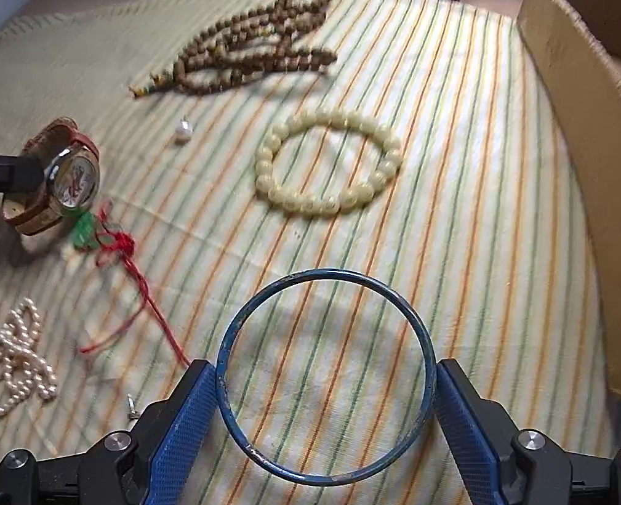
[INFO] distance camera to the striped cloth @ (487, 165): 15.6 cm
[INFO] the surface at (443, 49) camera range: 19.5 cm
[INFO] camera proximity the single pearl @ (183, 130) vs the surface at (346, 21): the single pearl @ (183, 130)
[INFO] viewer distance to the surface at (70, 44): 24.1 cm
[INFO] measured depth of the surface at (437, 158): 15.9 cm
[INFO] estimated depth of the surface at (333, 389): 12.2 cm
